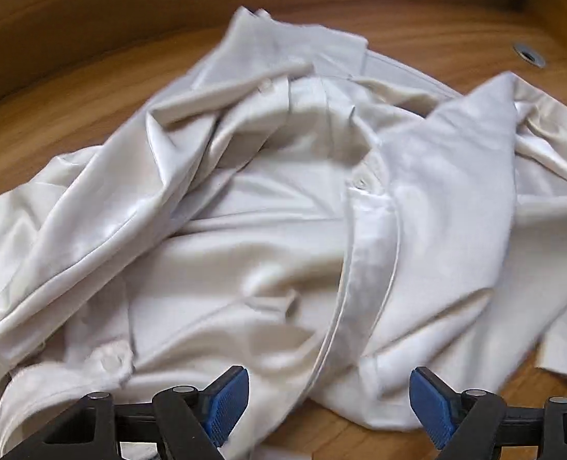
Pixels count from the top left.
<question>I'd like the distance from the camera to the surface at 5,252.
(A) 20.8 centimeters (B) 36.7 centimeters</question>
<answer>A</answer>
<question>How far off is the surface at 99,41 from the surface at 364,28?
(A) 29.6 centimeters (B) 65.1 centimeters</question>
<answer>A</answer>
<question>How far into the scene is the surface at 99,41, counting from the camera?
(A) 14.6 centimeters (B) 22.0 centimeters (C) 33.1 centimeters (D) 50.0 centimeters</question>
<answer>C</answer>
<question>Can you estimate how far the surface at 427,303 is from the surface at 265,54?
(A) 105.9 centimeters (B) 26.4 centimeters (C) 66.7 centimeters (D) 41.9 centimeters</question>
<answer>B</answer>
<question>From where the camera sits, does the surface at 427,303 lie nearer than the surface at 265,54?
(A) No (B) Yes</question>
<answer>B</answer>
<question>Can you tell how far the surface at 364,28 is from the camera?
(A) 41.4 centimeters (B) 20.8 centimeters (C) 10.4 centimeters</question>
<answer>A</answer>
